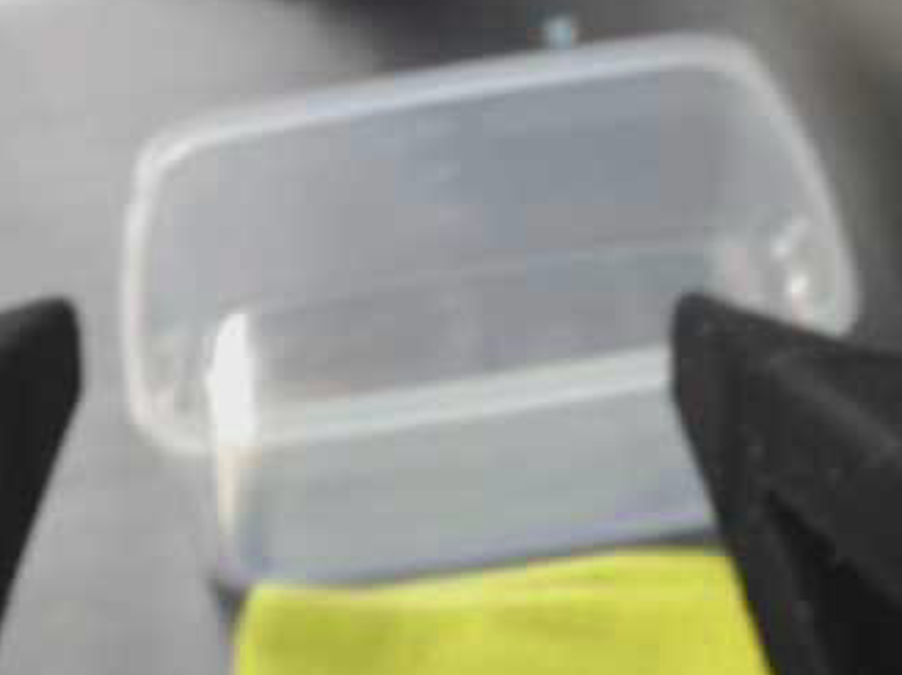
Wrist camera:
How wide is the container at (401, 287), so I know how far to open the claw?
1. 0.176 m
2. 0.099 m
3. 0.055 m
1.
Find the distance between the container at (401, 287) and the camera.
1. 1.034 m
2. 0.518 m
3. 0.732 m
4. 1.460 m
2.
